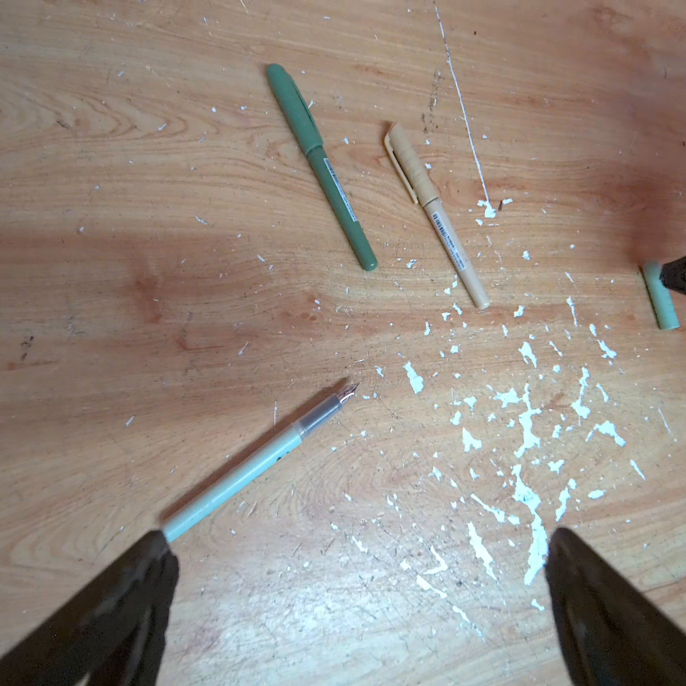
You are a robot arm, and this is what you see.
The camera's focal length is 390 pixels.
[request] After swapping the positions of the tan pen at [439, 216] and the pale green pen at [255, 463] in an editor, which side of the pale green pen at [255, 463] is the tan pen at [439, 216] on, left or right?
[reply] Left.
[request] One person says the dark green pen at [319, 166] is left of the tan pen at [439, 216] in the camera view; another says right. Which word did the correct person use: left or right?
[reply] Left.
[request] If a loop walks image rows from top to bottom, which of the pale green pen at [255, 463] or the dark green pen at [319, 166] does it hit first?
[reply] The dark green pen.
